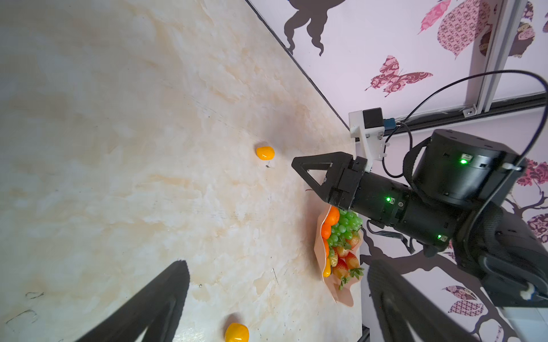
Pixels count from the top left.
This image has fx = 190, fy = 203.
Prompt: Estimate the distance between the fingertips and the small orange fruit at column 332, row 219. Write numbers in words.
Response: thirty-eight centimetres

